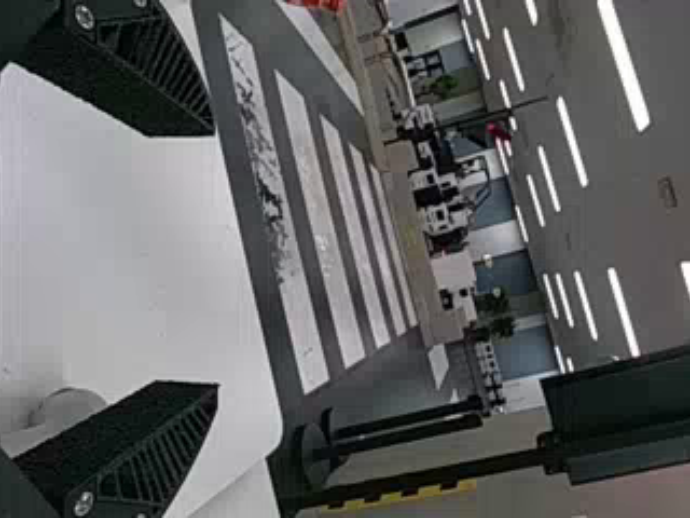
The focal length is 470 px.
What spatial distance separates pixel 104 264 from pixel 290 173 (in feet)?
9.32

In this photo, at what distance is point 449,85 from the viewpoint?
1438.7 cm

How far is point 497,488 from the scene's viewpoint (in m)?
2.09

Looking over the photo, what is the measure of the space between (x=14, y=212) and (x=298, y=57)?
13.913 feet

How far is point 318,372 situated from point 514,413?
1.21m

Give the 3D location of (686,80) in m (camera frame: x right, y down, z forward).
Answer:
(2.293, -1.199, 2.914)

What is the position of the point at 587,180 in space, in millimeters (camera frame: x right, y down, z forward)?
(3201, -1042, 5887)

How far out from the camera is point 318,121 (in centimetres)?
429.4

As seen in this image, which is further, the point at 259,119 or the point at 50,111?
the point at 259,119

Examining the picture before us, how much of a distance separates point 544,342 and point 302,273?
1329.7cm

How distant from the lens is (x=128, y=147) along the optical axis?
0.54m

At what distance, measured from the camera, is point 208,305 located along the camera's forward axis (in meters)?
0.60

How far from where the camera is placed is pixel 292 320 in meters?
2.65

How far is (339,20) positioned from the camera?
22.498ft

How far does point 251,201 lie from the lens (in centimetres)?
258.2

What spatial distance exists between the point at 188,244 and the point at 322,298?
2630 millimetres

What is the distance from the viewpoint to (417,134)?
27.859ft

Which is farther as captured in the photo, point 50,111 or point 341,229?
point 341,229

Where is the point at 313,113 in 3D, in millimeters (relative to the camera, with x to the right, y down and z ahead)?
(-269, -1298, 4207)

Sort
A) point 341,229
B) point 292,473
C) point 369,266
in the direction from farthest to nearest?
point 369,266 > point 341,229 > point 292,473

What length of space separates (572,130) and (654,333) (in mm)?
2817

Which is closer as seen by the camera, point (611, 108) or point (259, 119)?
point (259, 119)

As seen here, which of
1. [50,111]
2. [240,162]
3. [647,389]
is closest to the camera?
[50,111]
